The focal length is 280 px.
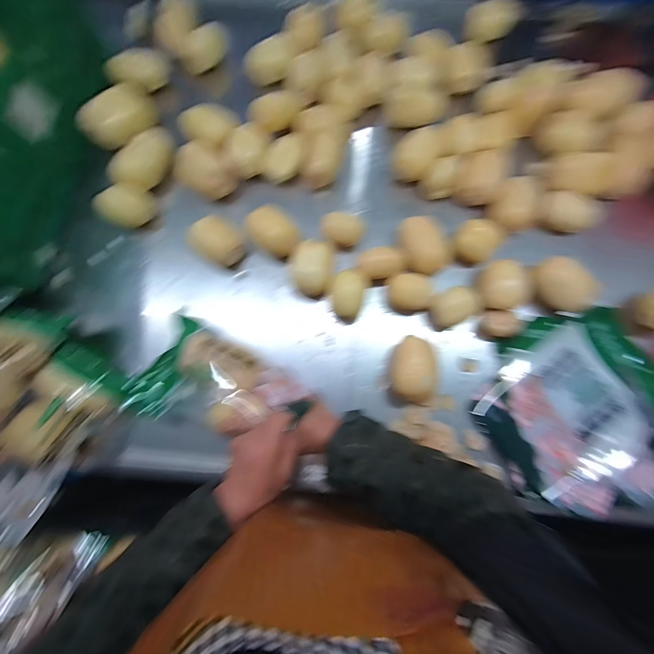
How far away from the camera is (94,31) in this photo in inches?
23.41

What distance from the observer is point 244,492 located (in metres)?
0.33

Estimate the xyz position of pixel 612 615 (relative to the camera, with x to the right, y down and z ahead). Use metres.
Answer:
(0.645, 0.653, 0.643)

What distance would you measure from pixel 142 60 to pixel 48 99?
0.20 meters

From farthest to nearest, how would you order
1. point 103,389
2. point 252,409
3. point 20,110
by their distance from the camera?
1. point 20,110
2. point 103,389
3. point 252,409

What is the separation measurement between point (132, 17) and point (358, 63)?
540 mm

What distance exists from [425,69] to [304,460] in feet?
2.73

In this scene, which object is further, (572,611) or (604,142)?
(572,611)

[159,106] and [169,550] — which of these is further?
[159,106]

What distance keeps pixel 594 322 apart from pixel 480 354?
0.19 meters

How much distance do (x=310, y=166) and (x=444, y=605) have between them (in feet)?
2.08

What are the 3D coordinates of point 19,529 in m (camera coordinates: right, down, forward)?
(-0.442, 0.291, 0.409)

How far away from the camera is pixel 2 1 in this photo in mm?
471

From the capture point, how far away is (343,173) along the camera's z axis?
60.1 cm

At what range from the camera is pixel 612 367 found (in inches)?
19.29

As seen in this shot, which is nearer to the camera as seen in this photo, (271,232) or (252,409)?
(252,409)

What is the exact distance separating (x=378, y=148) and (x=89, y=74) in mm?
628

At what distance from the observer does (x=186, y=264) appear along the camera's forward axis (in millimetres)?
566

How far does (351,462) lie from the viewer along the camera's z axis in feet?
1.24

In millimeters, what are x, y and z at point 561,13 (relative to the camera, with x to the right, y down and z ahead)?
(585, -782, 711)

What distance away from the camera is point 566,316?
19.84 inches

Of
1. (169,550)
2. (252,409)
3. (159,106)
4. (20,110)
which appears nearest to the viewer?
(169,550)

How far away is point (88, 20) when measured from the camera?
1.902 ft
